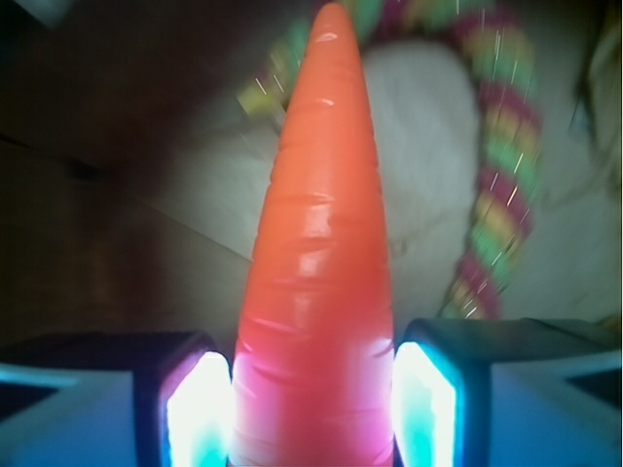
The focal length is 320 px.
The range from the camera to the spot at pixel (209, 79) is 0.12 meters.
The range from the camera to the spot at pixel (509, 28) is 0.10 meters.
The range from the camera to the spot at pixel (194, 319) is 0.13 meters.
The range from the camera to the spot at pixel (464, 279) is 0.11 meters.
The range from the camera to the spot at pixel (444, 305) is 0.12 meters.
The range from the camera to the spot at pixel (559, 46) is 0.11 meters.
